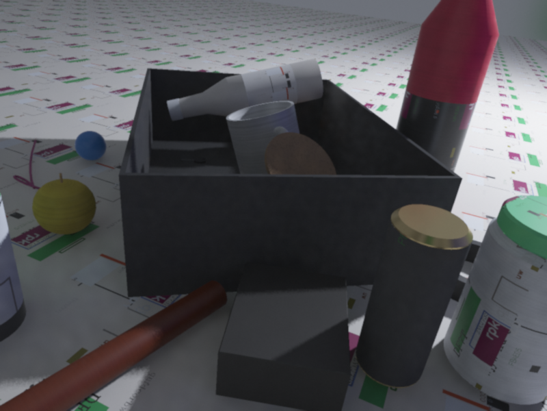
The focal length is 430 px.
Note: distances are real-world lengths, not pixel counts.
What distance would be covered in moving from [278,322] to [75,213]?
25.0cm

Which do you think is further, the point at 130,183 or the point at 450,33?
the point at 450,33

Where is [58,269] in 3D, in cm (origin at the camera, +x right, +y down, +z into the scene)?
(-20.5, 6.1, 40.7)

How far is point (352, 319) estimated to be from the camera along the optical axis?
1.272 feet

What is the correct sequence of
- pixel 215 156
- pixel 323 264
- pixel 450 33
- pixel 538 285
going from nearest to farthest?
pixel 538 285 < pixel 323 264 < pixel 450 33 < pixel 215 156

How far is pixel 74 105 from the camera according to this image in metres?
0.852

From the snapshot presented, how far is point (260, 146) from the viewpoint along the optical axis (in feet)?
1.584

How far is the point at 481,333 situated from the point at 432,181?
0.138m

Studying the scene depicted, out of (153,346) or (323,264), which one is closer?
(153,346)

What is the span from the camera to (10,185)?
54.2 cm

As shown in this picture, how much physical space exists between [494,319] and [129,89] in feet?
3.037

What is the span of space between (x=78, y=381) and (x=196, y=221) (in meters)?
0.144

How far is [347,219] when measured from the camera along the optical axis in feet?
1.280

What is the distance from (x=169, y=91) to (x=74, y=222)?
32.3 centimetres

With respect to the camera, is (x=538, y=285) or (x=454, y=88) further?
(x=454, y=88)

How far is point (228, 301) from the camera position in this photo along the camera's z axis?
1.288 feet

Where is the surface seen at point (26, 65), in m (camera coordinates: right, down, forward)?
(-0.639, -0.361, 1.106)

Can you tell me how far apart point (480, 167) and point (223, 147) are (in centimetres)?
46.3

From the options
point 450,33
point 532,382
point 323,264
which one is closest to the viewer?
point 532,382

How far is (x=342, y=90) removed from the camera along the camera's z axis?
2.191 ft

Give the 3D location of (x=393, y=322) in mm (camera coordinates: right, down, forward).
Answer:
(83, 81, 297)

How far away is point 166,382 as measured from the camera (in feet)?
1.015

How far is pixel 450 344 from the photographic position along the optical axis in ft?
1.139
